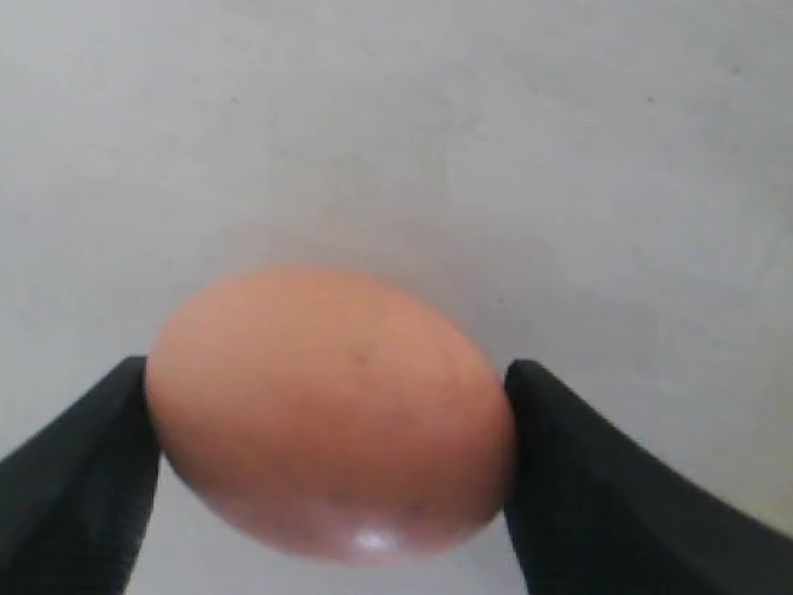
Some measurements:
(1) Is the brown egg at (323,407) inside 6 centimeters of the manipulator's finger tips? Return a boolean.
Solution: true
